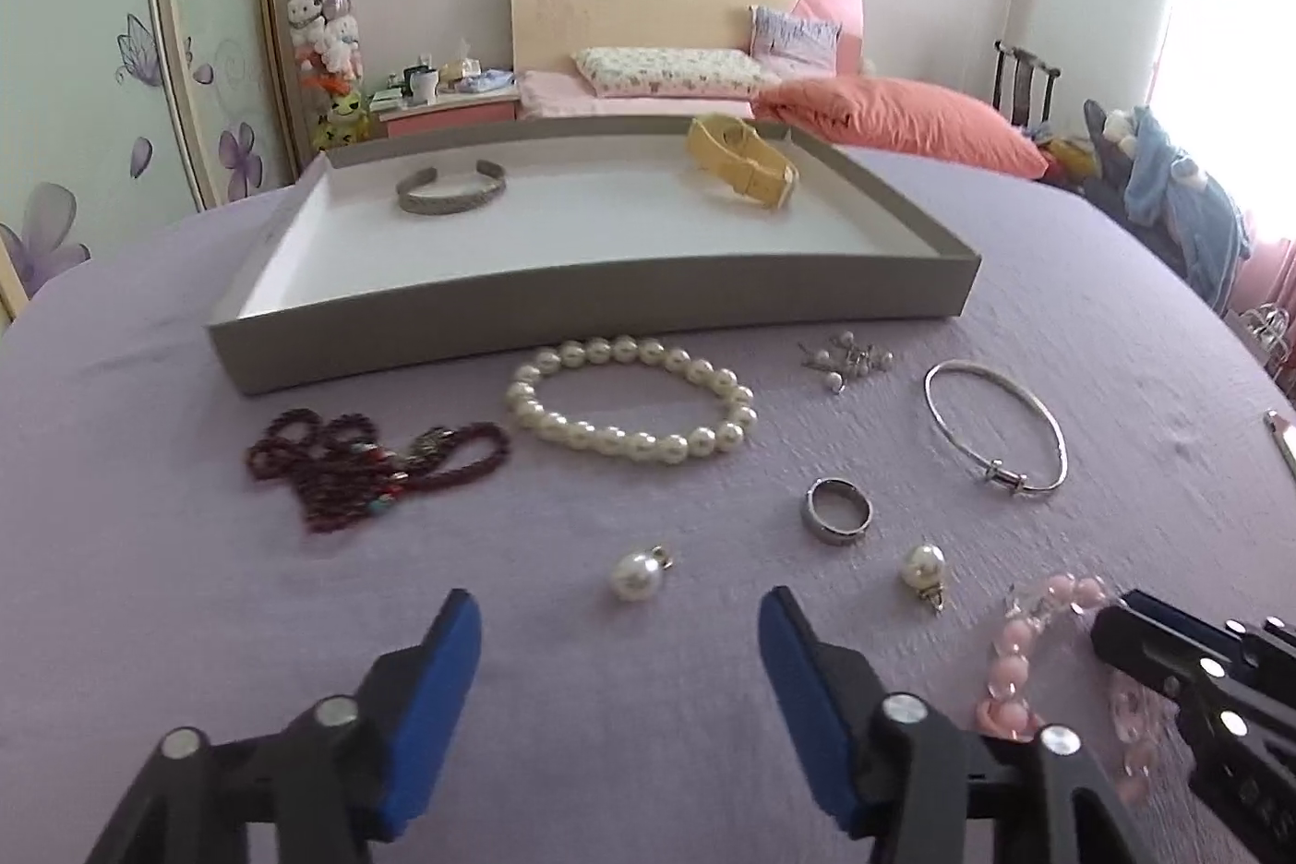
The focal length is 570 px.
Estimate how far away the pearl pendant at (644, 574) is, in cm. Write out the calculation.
Real span ≈ 1.5 cm
Opposite edges: (611, 584), (669, 568)
Span in pixels = √((669 − 611)² + (584 − 568)²) = 60 px
Depth = focal length × real span ÷ span in pixels = 570 × 1.5 ÷ 60 = 14.2 cm
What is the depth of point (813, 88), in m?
1.134
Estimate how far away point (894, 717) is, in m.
0.071
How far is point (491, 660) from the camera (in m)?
0.129
